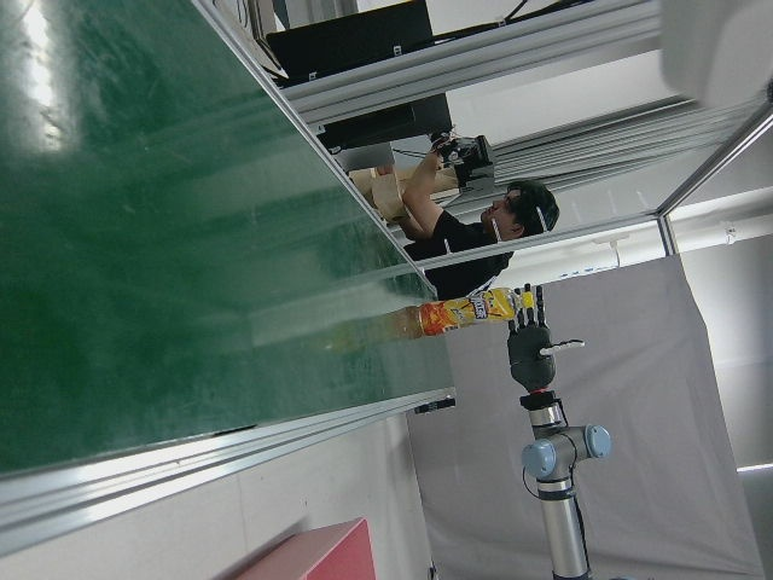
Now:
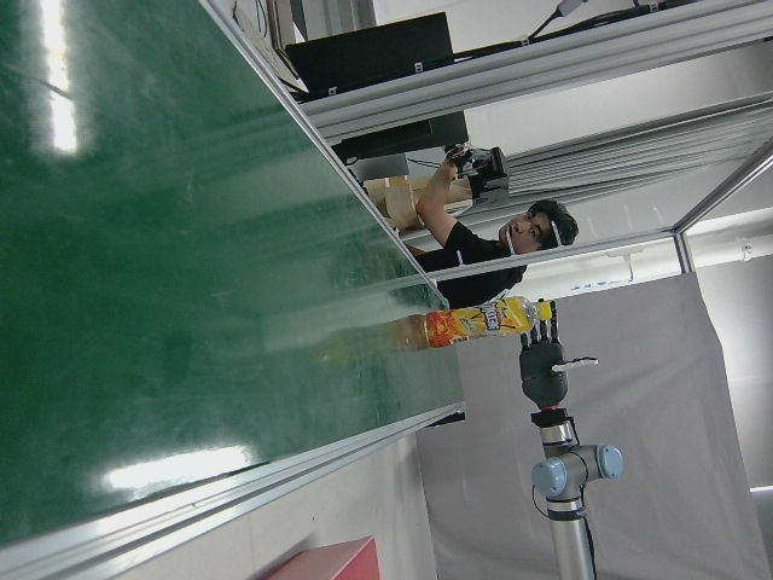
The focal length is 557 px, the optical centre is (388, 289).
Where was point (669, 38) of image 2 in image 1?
[644, 16]
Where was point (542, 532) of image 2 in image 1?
[534, 513]
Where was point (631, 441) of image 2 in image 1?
[619, 422]
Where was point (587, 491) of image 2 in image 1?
[577, 471]
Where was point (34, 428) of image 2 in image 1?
[15, 373]
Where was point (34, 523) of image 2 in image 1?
[17, 463]
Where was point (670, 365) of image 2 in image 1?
[656, 346]
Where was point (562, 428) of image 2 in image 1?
[550, 410]
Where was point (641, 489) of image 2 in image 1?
[630, 469]
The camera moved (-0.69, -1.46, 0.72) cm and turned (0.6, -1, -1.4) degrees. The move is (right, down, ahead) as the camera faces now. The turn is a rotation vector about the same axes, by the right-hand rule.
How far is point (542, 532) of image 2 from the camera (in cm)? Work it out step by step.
Same point in image 1: (534, 513)
Lens distortion: small
Corrected for the turn = (534, 513) rotated by (-0.6, 1, 1.4) degrees = (539, 525)
Disparity in y = 525 - 532 = -7 px, too small to triangulate
Depth by eye: about 163.9 cm
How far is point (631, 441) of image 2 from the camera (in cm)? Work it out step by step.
Same point in image 1: (619, 422)
Lens distortion: small
Corrected for the turn = (619, 422) rotated by (-0.6, 1, 1.4) degrees = (628, 435)
Disparity in y = 435 - 441 = -6 px, too small to triangulate
Depth by eye: about 161.8 cm
